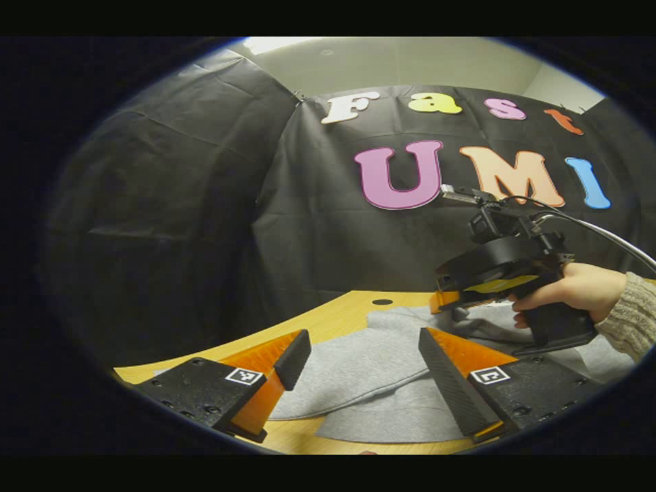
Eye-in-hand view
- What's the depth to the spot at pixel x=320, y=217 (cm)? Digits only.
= 78.1
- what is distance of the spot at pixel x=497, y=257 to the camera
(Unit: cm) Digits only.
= 11.3
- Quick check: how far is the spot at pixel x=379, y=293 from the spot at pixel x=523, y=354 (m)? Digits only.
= 0.536
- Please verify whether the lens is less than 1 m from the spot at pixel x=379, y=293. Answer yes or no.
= Yes
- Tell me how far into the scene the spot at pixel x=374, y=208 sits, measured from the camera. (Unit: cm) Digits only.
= 69.8
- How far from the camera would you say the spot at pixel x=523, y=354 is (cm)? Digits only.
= 10.7
